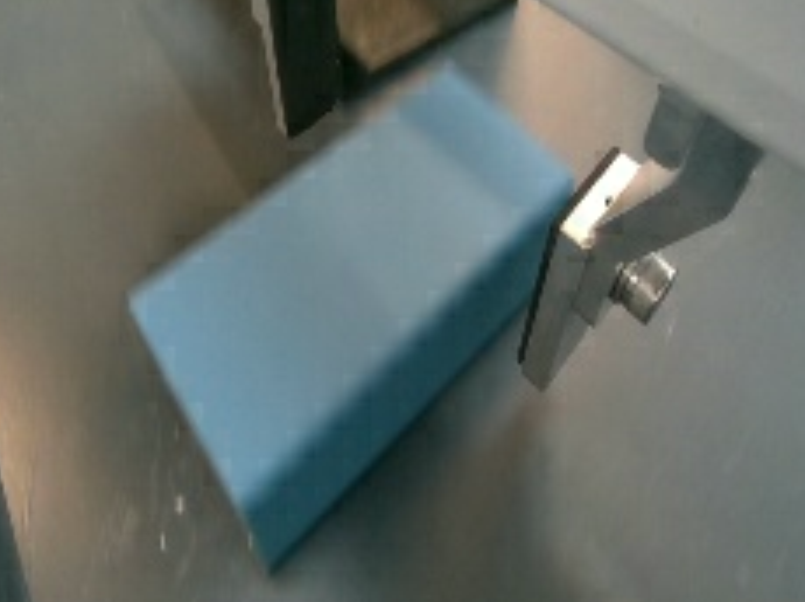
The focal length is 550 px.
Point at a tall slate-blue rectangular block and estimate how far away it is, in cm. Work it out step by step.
Pixel: (299, 337)
Edge pixels: (197, 435), (509, 123)
Apparent size = √((509 − 197)² + (435 − 123)²) = 441 px
Real size ≈ 9.8 cm
Distance = focal length × real size ÷ apparent size = 550 × 9.8 ÷ 441 = 12.2 cm
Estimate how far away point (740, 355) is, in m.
0.153
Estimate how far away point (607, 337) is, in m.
0.156
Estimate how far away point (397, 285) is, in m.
0.123
